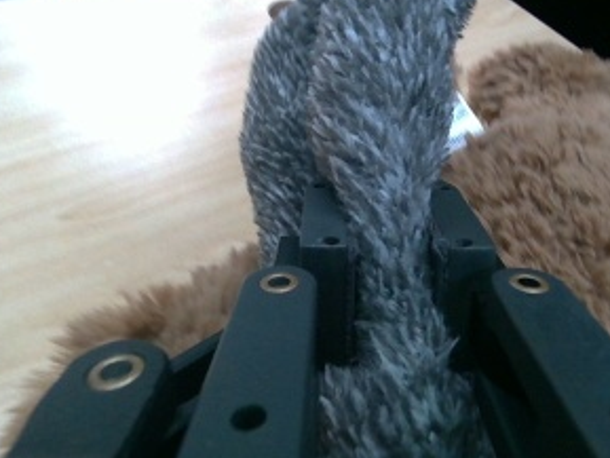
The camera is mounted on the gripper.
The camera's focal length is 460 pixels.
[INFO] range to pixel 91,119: 29.0 centimetres.
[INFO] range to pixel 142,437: 5.5 centimetres.
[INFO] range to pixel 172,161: 27.7 centimetres.
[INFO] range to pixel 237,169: 28.0 centimetres.
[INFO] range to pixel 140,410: 5.6 centimetres.
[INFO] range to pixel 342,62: 9.4 centimetres.
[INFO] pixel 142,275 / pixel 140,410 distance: 18.5 centimetres.
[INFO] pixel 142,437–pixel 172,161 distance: 23.8 centimetres.
